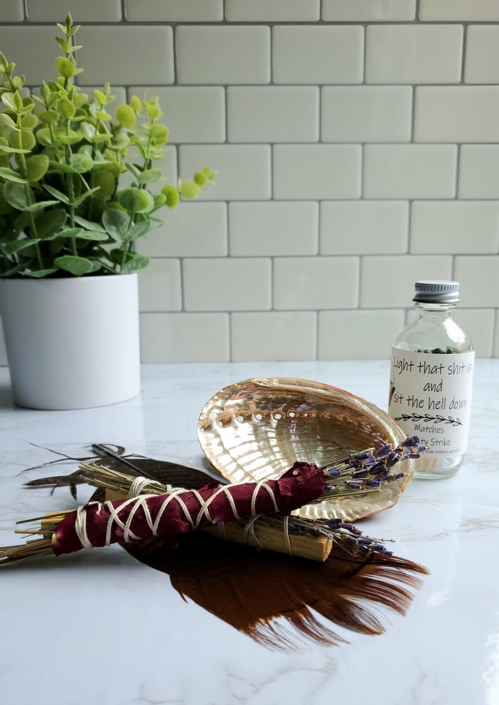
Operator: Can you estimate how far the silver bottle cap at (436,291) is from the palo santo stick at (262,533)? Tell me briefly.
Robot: Roughly 16.1 cm.
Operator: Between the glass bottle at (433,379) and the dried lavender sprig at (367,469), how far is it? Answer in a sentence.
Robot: I get 8.6 cm.
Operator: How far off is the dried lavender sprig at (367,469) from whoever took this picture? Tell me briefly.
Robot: Around 36.0 cm.
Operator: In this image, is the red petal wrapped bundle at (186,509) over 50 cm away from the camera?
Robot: No
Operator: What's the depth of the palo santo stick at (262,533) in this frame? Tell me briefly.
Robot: 36.0 cm.
